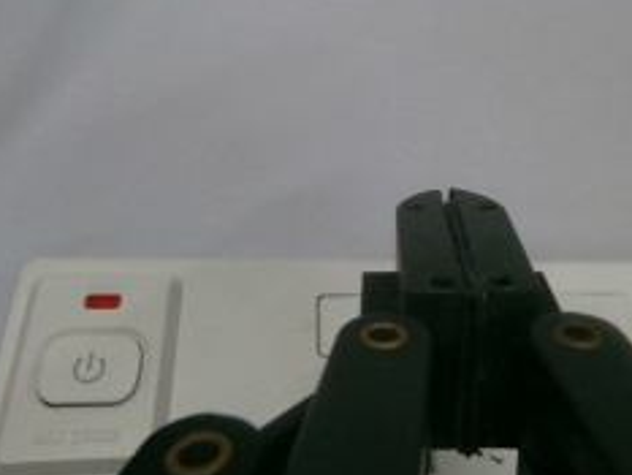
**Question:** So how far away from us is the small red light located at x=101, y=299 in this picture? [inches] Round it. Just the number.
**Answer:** 5

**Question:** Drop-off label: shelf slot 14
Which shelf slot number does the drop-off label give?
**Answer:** The label gives shelf slot 14.

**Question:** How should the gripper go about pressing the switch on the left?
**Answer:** Keep the jaws closed and push gently straight down on the middle of the switch, without sliding the unit.

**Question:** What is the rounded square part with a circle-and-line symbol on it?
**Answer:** A power button

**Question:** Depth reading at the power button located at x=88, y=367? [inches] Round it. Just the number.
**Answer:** 5

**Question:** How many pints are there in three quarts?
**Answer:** There are six pints in three quarts.

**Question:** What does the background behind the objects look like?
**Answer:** It is a plain, pale grey surface with soft, faint shading.

